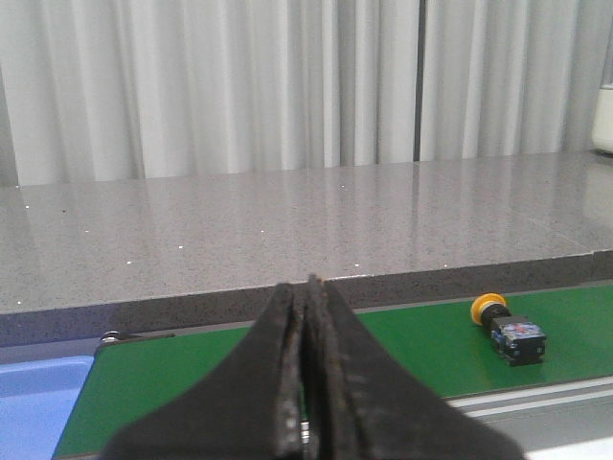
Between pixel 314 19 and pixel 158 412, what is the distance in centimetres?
116.0

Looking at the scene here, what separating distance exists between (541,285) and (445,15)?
789mm

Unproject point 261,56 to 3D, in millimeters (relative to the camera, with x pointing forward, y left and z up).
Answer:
(1125, 111, 364)

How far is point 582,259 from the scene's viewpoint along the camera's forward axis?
613mm

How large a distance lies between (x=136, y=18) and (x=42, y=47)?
0.22m

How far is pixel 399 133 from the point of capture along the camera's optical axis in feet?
3.99

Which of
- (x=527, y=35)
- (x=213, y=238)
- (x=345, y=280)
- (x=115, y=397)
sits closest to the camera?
(x=115, y=397)

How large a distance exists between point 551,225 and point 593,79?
30.08 inches

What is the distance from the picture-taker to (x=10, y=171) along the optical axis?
1100 millimetres

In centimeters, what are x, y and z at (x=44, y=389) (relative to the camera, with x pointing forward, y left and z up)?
(53.0, 29.4, -20.3)

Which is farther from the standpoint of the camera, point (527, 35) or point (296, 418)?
point (527, 35)

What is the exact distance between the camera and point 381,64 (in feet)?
3.88

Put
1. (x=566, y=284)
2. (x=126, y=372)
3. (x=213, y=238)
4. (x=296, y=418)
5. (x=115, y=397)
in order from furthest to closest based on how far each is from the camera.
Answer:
(x=213, y=238), (x=566, y=284), (x=126, y=372), (x=115, y=397), (x=296, y=418)

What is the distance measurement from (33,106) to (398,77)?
0.85 m

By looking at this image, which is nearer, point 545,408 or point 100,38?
point 545,408

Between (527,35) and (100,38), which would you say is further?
(527,35)

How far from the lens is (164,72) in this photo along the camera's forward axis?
106.9 centimetres

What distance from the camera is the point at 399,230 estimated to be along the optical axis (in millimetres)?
719

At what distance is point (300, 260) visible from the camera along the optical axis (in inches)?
24.50

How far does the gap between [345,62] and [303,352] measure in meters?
1.13

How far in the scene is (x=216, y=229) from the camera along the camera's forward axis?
757 millimetres

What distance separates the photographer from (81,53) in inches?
40.67

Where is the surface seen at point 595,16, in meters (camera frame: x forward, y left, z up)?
(1.220, -0.743, 0.495)
